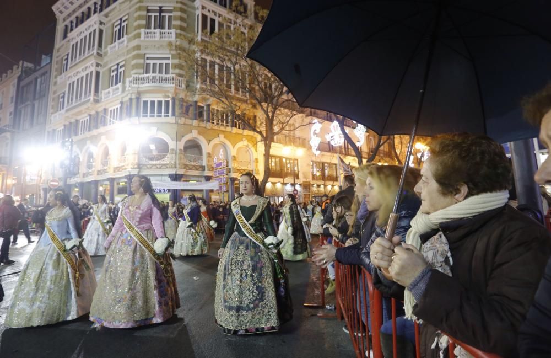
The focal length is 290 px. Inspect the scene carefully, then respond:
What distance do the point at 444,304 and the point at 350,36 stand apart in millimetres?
2038

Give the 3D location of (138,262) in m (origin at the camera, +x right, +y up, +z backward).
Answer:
(-1.98, -1.21, -4.15)

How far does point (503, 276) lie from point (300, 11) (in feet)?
6.91

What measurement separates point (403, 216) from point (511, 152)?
3.34 meters

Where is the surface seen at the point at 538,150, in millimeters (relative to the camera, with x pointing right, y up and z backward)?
(4667, 498, -5082)

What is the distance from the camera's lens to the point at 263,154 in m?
26.5

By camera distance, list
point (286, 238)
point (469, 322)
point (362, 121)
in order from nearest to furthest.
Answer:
point (469, 322), point (362, 121), point (286, 238)

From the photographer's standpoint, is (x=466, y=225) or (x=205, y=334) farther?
(x=205, y=334)

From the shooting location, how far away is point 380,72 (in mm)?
2424

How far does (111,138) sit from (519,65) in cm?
2670

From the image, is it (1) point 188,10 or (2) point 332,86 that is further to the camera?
(1) point 188,10

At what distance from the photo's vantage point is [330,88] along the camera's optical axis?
2652mm

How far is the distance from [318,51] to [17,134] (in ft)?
160

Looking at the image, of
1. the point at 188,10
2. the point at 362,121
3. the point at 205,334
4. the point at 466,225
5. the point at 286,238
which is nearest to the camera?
the point at 466,225

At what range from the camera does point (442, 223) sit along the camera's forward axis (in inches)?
50.8

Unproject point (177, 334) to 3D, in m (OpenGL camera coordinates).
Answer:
(-1.30, -2.06, -3.81)

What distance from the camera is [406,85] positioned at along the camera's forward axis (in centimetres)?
239

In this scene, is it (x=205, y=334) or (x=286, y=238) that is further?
(x=286, y=238)

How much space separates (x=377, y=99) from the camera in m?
2.54

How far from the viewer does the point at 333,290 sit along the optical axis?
532 cm

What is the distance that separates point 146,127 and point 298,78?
878 inches

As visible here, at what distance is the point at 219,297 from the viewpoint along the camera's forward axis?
379cm

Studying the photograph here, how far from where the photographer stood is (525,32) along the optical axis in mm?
1923
